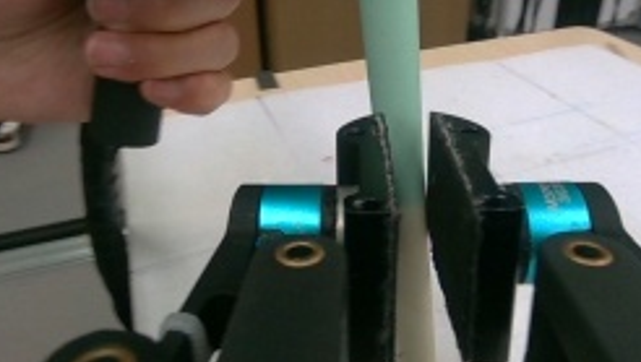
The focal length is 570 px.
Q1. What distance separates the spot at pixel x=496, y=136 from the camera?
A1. 445 mm

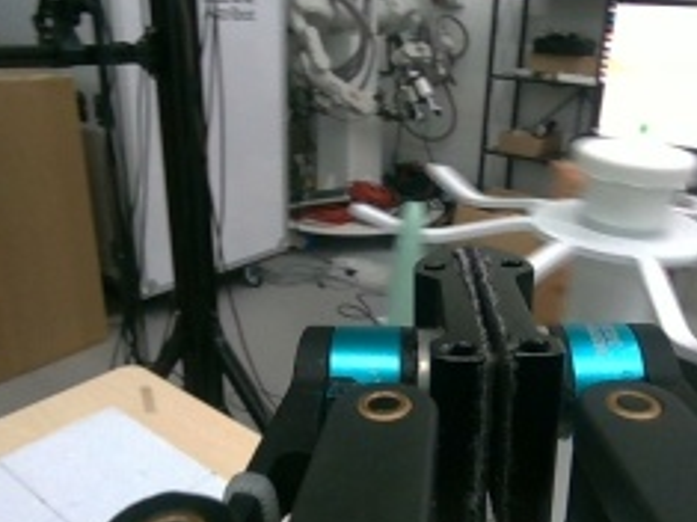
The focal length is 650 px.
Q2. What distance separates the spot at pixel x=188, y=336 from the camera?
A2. 1664 mm

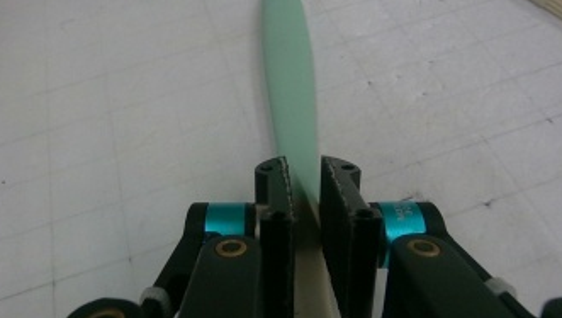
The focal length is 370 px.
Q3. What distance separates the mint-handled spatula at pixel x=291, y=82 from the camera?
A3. 135 mm

